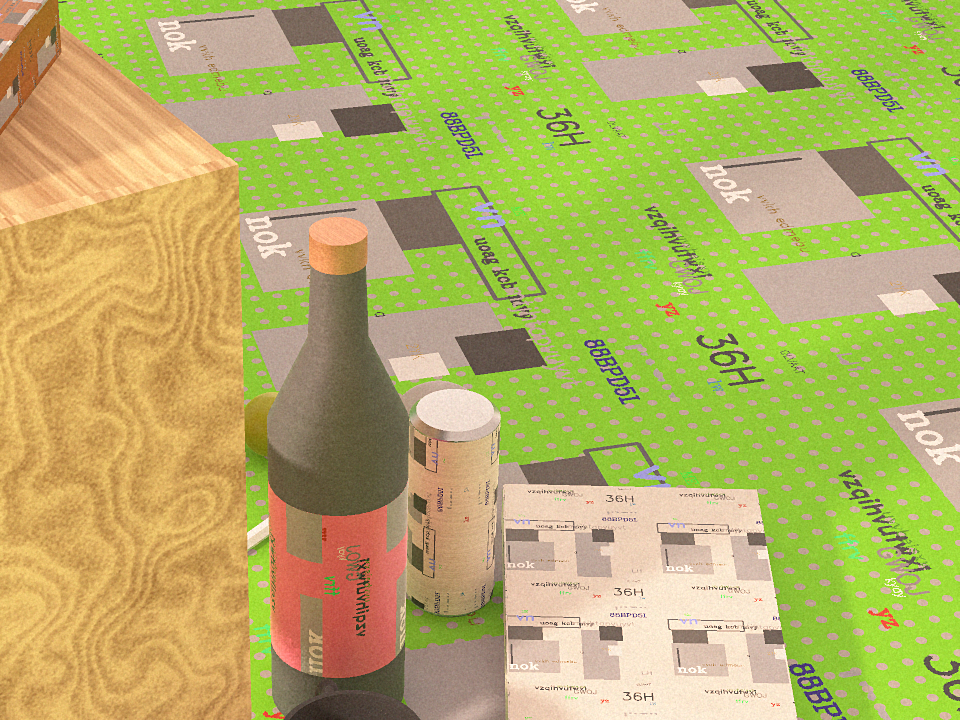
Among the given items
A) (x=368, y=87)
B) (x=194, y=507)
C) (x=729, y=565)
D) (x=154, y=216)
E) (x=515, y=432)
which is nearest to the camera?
(x=154, y=216)

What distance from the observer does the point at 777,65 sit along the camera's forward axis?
213.0 cm

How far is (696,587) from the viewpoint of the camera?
1441mm

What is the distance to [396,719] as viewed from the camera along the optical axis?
127.1 centimetres

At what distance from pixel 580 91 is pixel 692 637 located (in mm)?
778

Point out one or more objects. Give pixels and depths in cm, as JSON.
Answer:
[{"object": "can", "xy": [452, 502], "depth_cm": 140.4}]

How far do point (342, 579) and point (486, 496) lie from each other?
13.8 centimetres

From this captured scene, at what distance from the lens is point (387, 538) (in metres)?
1.304

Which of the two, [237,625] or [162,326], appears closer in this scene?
[162,326]

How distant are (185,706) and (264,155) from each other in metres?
0.803

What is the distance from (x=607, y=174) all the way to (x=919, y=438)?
1.373 ft

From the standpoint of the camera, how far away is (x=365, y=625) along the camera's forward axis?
1325 mm

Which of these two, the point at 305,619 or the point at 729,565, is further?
the point at 729,565

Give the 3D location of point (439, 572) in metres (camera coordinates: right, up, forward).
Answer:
(-0.024, -0.125, 1.431)

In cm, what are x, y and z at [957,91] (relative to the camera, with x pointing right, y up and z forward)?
(41.3, 23.2, 209.7)

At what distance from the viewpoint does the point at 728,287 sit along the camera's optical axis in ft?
5.899

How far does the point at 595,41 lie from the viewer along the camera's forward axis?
2.161 m

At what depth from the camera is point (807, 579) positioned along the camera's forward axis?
1497 mm
